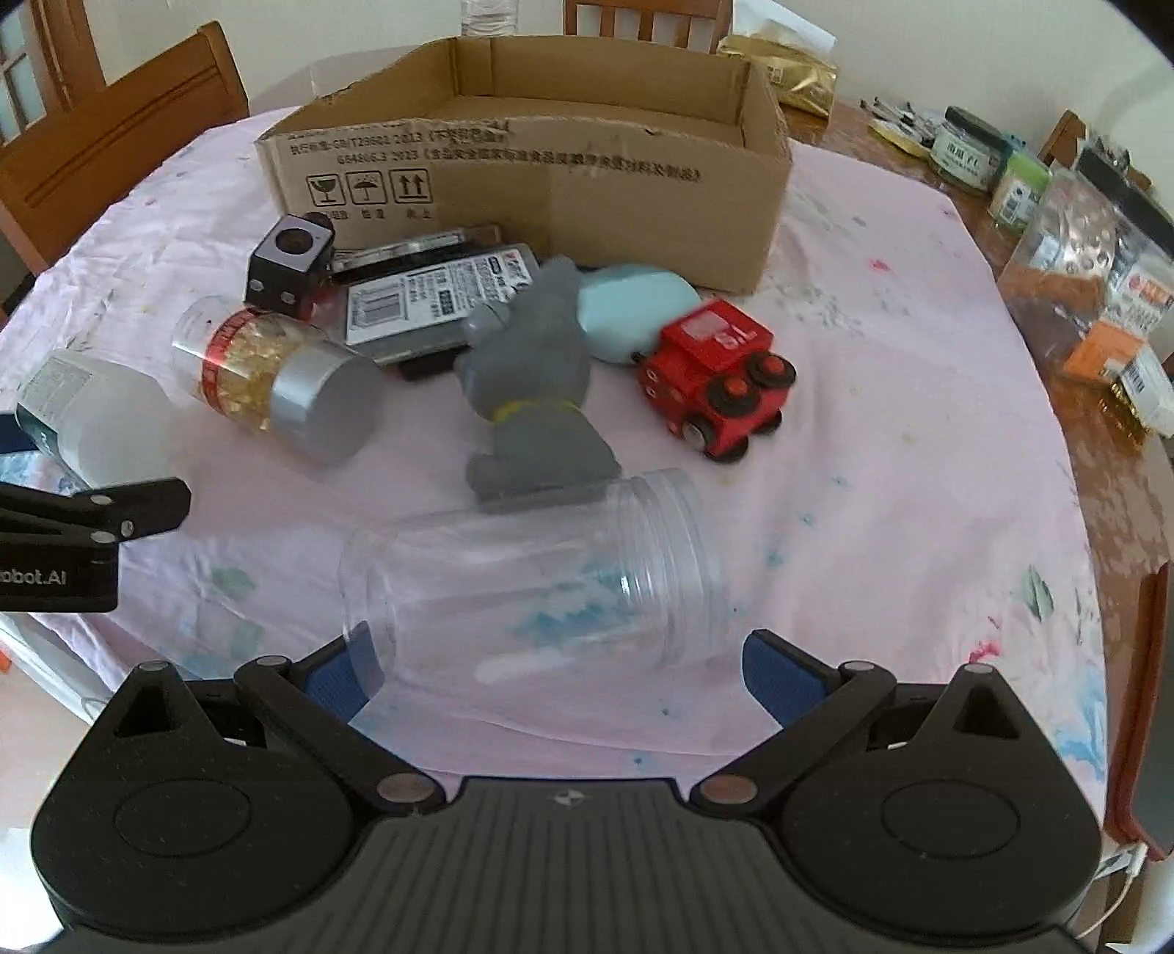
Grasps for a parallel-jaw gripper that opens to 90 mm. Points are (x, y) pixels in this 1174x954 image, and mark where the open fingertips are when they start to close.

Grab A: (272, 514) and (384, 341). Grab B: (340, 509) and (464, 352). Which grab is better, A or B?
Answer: A

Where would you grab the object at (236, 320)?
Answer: [[222, 465], [344, 333]]

